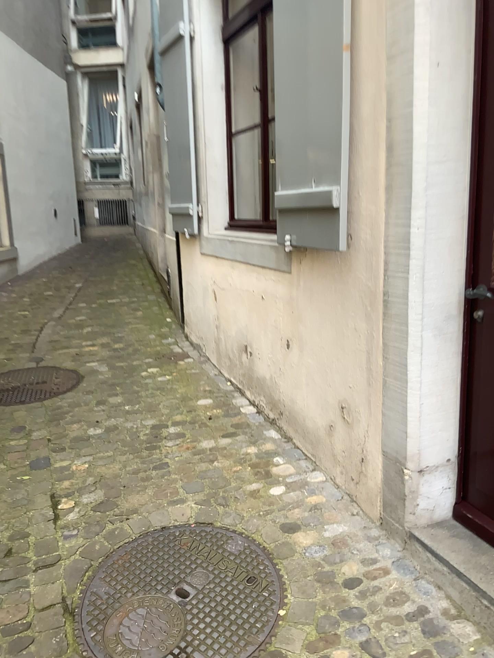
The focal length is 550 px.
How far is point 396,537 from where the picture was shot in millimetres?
2111

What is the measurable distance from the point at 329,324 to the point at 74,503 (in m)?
1.35

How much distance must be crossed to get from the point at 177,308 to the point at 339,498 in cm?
292

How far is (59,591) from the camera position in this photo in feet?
6.30

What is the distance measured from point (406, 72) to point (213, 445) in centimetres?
193

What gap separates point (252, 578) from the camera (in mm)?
1948

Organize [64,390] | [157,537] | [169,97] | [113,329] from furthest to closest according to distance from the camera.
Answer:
[113,329], [169,97], [64,390], [157,537]

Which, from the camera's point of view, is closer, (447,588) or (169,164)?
(447,588)

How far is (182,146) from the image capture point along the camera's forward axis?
3.93m

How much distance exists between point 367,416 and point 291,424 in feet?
2.55

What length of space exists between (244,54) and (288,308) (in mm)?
2158

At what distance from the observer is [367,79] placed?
188 centimetres

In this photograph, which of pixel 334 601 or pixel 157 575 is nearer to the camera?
pixel 334 601

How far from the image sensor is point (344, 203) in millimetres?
2037

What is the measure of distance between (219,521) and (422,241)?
4.47 ft

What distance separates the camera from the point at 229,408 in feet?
10.6

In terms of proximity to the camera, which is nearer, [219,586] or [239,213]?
[219,586]

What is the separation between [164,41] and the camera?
3836 mm

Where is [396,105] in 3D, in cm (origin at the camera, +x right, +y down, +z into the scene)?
(49, -71, 178)

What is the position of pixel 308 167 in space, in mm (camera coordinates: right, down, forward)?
(260, -641, 2270)

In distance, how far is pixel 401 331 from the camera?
189 cm

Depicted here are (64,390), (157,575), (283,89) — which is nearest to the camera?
(157,575)

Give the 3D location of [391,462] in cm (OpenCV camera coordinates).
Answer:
(55, 53, 207)
